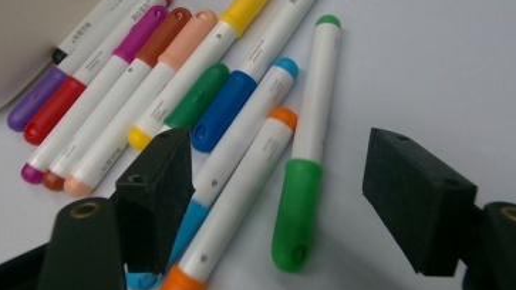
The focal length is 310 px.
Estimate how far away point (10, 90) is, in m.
0.202
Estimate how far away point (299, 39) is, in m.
0.184
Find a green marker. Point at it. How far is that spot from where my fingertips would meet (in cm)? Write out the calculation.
Where the fingertips would meet: at (272, 149), depth ≈ 11.2 cm
Green marker: at (296, 221), depth ≈ 12.8 cm
Ahead = object depth - fingertip depth = 12.8 - 11.2 = 1.6 cm
Right of the fingertips ≈ 1.1 cm
Down from the fingertips ≈ 3.1 cm
Total distance = √(ahead² + right² + down²) = √(1.6² + 1.1² + 3.1²) = 3.7 cm
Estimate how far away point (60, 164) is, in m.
0.168
